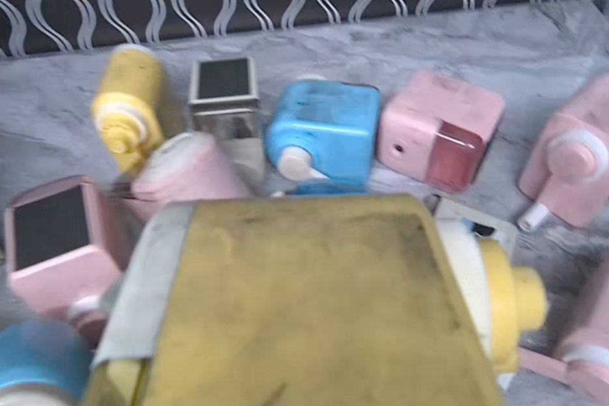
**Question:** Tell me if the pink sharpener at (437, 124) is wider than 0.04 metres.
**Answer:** Yep

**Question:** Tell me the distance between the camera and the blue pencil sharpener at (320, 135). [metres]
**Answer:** About 0.326 metres

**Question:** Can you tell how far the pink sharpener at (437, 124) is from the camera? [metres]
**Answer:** About 0.320 metres

